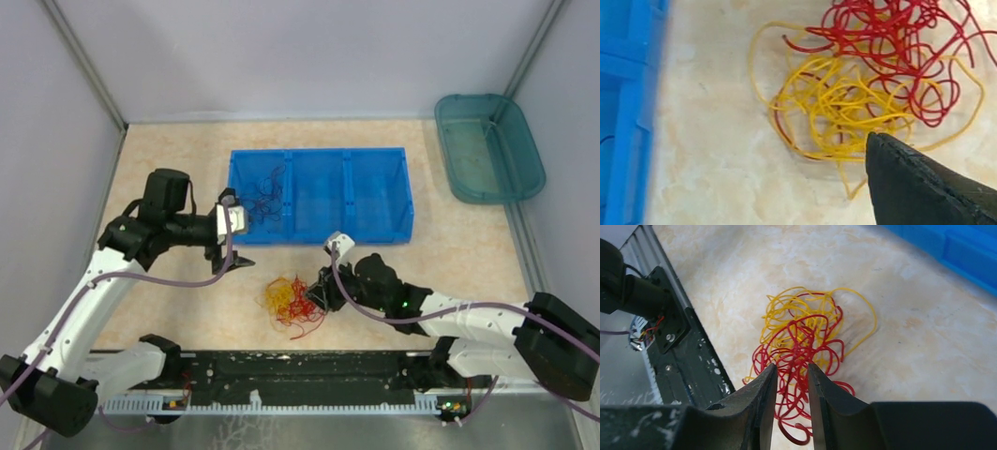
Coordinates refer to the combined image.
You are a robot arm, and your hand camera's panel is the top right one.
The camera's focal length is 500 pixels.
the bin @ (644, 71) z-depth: 0.326 meters
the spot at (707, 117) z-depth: 0.375 meters
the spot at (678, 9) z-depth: 0.386 meters
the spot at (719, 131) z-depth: 0.373 meters
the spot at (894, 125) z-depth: 0.365 meters
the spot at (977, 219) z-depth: 0.092 meters
